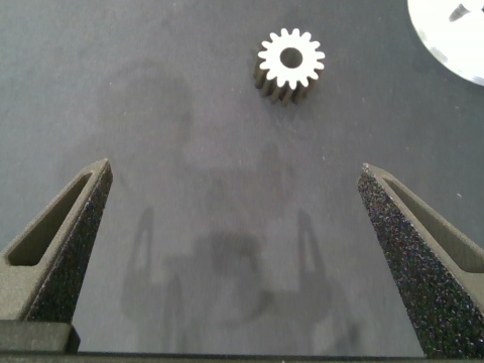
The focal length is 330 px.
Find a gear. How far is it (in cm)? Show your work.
Pixel: (289, 66)
Opposite edges: (278, 99), (300, 32)
Apparent size = sqrt((300 - 278)^2 + (99 - 32)^2) = 71 px
Physical size: about 4.4 cm
Depth = focal length * physical size / apparent size = 330 * 4.4 / 71 = 20.5 cm
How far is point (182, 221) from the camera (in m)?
0.215
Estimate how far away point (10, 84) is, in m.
0.229
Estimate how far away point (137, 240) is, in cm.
21.2
